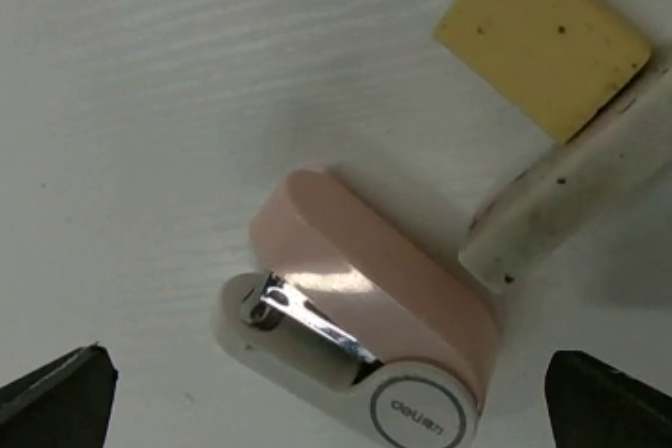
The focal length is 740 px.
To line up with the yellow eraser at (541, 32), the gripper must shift right.
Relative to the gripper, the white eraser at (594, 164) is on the right.
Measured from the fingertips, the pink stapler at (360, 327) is 1.2 cm away.
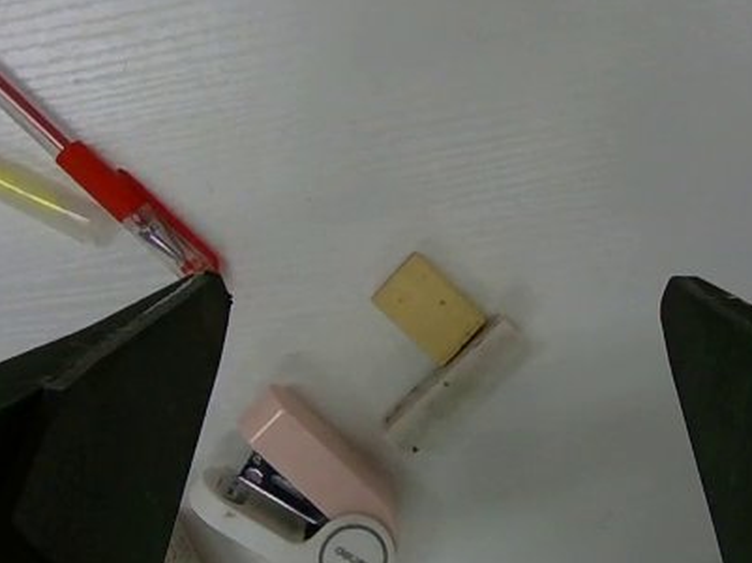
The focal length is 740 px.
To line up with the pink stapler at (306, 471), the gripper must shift left.
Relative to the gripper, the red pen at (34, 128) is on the left.
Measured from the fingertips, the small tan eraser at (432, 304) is 9.2 cm away.
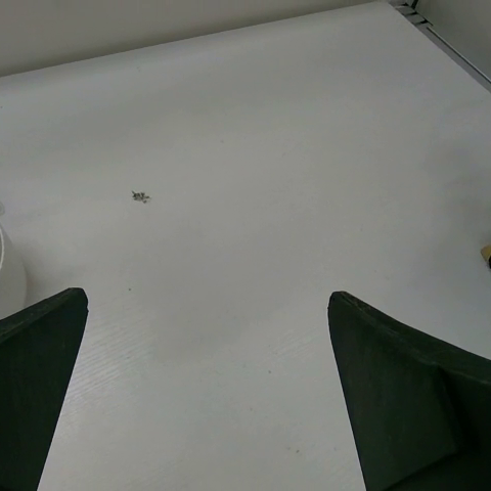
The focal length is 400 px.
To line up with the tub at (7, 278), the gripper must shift left.
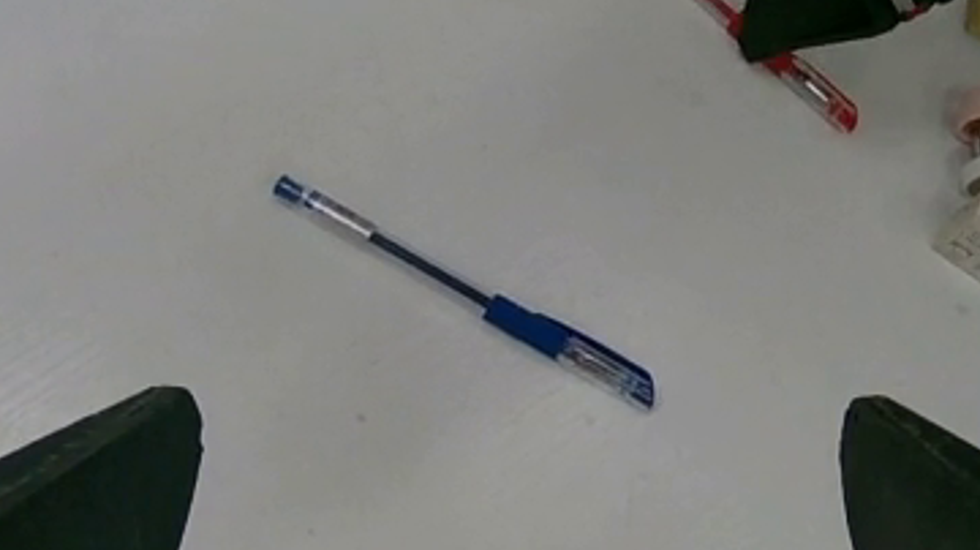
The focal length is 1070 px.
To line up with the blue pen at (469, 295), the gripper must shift left.
